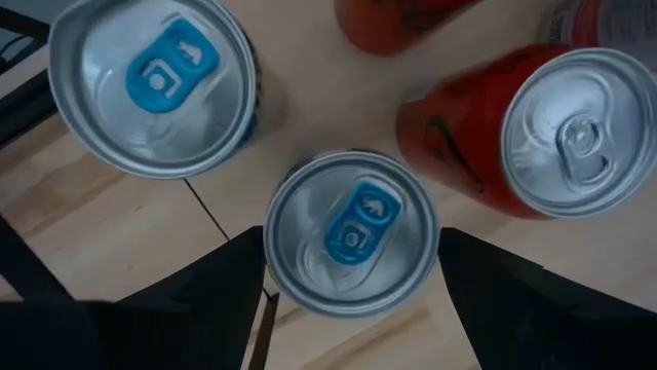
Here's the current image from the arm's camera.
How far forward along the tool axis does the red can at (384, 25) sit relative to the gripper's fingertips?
It's 0.070 meters.

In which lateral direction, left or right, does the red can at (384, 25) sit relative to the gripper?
From what I can see, right.

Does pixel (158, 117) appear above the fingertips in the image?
Yes.

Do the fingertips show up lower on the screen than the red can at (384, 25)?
Yes.

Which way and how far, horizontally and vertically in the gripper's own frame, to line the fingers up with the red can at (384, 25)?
You'd move 0.014 meters to the right and 0.074 meters up.

